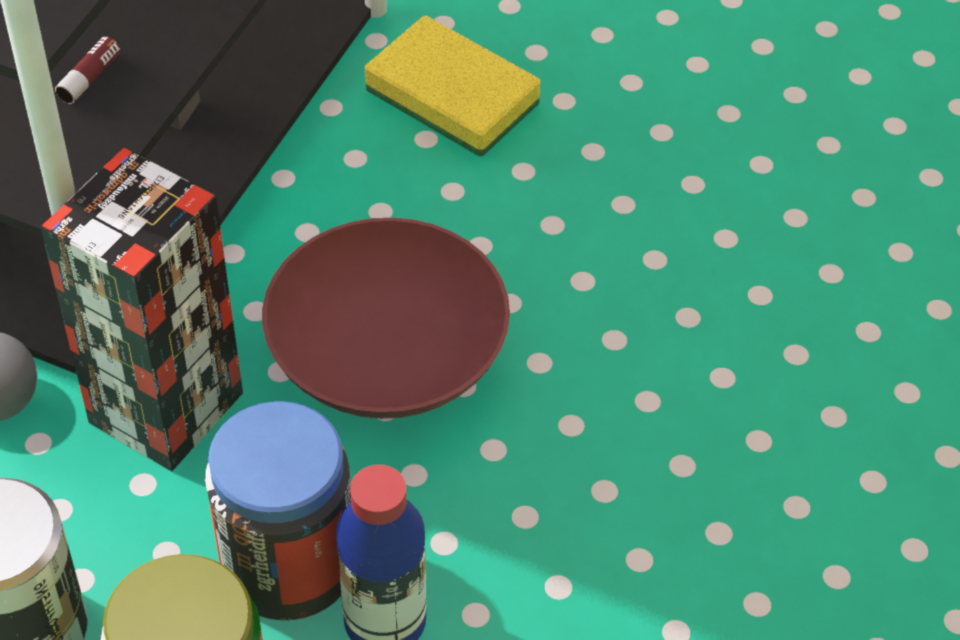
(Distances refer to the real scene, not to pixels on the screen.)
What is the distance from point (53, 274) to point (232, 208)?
0.810ft

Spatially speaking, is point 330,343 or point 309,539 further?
point 330,343

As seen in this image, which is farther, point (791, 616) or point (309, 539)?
point (791, 616)

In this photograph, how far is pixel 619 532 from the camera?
1.233 meters

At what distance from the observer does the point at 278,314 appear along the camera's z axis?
1.297 m

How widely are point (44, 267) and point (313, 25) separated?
0.942 feet

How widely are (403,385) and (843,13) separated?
1.565 feet

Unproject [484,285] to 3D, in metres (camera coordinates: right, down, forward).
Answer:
(0.003, -0.022, 1.313)

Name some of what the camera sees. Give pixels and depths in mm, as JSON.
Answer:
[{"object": "sponge", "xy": [452, 85], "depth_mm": 1432}, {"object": "bottle", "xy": [382, 559], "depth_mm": 1101}]

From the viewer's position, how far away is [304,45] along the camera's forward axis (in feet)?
4.852

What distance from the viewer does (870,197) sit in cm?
140.4

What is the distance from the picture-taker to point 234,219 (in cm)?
138.6

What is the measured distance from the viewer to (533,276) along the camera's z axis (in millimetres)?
1357

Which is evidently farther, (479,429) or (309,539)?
(479,429)

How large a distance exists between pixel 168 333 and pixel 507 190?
1.061 feet

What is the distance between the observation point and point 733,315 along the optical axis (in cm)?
133.9

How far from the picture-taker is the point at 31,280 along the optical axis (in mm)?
1340

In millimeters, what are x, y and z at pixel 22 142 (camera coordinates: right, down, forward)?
(-279, -108, 1232)
